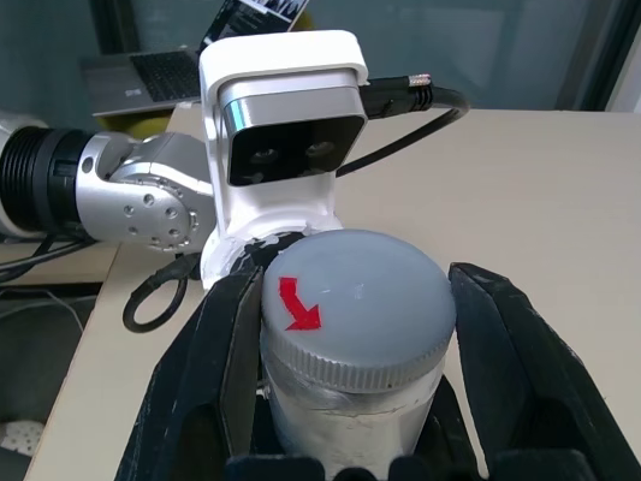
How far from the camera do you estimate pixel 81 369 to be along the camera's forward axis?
1.007 feet

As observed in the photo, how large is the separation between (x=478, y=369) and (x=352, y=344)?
0.096ft

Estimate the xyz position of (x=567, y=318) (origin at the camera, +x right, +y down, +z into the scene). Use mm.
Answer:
(195, 62, 374)

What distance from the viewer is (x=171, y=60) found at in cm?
80.7

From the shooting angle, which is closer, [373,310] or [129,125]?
[373,310]

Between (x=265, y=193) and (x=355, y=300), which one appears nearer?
(x=355, y=300)

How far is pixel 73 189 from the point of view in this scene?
0.246m

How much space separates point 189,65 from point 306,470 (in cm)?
81.7

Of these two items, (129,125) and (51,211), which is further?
(129,125)

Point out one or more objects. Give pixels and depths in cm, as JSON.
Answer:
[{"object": "grey cap", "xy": [357, 295], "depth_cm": 12.2}]

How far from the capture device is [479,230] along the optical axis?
0.471 metres

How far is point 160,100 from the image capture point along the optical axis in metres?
0.690

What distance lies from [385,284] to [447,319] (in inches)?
0.71

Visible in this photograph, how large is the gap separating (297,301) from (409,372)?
0.032 m

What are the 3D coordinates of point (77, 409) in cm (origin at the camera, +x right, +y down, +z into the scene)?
(-14.9, 10.3, 28.4)

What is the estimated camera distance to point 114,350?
32.5cm

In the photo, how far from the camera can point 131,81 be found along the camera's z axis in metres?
0.750

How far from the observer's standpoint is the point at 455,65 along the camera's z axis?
1.298m
